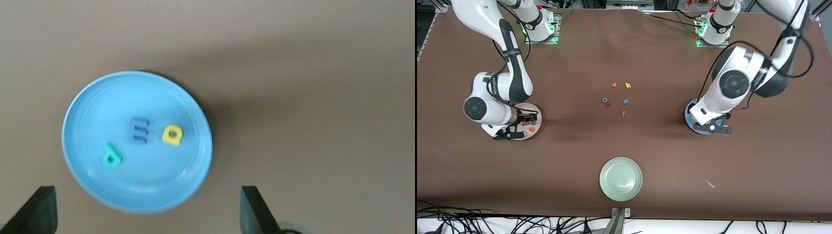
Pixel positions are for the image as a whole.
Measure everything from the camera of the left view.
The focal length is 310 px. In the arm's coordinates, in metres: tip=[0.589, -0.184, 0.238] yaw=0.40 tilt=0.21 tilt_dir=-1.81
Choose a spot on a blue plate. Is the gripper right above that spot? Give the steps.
Blue plate: pixel (82, 119)
Where the gripper would land: (185, 74)
Error right in the image ≈ -0.136 m
Error up in the image ≈ -0.059 m
Image right, in the arm's axes = (cos(yaw), sin(yaw)) = (cos(0.40), sin(0.40)) = (0.921, 0.389)
Image up, in the arm's axes = (-sin(yaw), cos(yaw)) = (-0.389, 0.921)
Move = error right × image right + error up × image up = -0.136 × (0.921, 0.389) + (-0.059) × (-0.389, 0.921) = (-0.102, -0.107) m
New position = tip + move = (0.589, -0.184) + (-0.102, -0.107) = (0.487, -0.291) m
Distance to move = √((-0.102)² + (-0.107)²) = 0.148 m
Lined up (within 0.02 m)? 0.148 ≥ 0.02, so no
